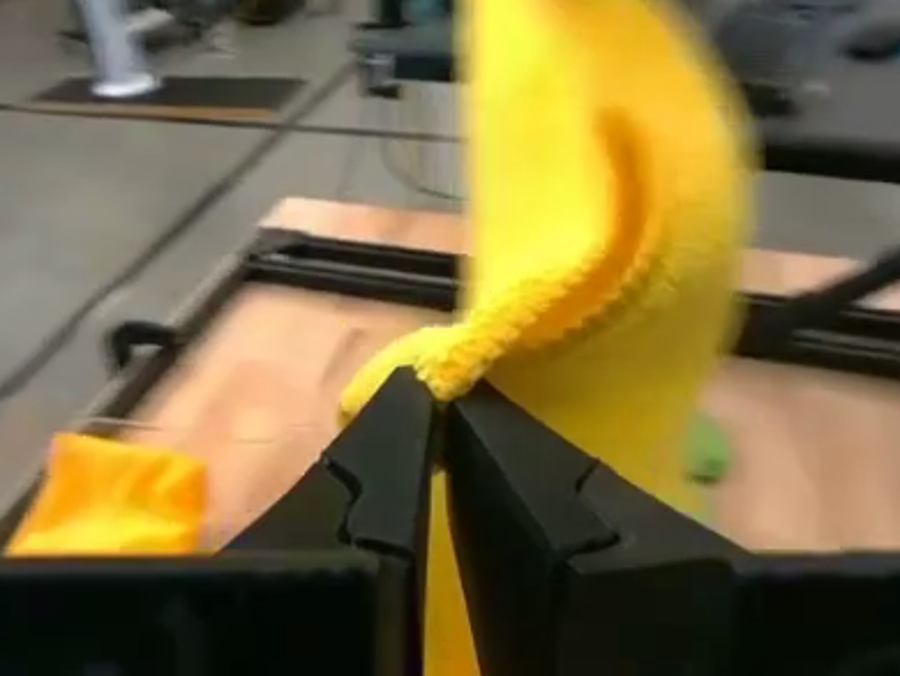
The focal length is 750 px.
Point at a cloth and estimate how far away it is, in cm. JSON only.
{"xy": [121, 497], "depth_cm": 49.6}
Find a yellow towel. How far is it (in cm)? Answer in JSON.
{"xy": [603, 259], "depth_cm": 11.8}
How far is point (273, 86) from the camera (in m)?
3.60
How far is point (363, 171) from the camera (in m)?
2.80
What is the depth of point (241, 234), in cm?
253.0
